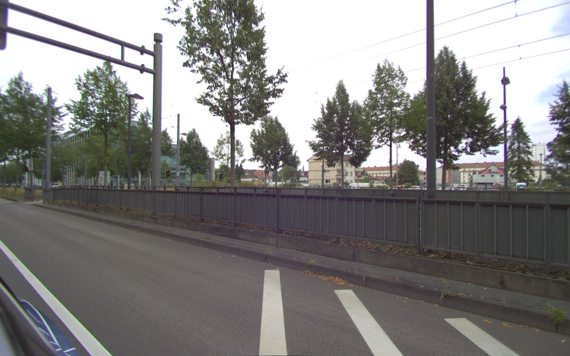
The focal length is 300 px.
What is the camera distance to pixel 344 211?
17.0ft

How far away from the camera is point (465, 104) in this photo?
74.7 ft

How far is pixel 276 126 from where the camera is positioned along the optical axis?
76.1ft

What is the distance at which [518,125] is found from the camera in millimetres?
76348

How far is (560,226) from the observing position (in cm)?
340

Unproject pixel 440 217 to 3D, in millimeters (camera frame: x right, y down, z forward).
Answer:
(2271, 557, 4216)

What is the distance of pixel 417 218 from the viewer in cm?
437

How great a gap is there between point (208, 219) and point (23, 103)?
29.3 meters

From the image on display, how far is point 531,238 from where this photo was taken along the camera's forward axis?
11.6ft

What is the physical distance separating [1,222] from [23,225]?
1.69 meters

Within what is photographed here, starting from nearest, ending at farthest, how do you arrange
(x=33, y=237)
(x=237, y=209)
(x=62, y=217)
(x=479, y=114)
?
(x=237, y=209)
(x=33, y=237)
(x=62, y=217)
(x=479, y=114)

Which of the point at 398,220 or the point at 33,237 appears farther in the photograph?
the point at 33,237

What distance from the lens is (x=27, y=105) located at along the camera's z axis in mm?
28542

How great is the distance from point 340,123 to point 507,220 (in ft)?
90.3

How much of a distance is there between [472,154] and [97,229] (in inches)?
1022

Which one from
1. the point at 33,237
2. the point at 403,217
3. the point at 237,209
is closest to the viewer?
the point at 403,217

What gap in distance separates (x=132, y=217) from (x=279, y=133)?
13.8 meters

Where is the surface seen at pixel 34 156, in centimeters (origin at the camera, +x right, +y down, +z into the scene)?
(-2301, -186, 2769)

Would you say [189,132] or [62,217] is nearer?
[62,217]

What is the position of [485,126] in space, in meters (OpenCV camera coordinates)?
(16.11, -3.84, 23.26)

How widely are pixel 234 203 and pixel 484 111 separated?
77.1ft

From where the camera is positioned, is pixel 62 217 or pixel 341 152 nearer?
pixel 62 217

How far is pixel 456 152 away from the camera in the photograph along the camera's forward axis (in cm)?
2627
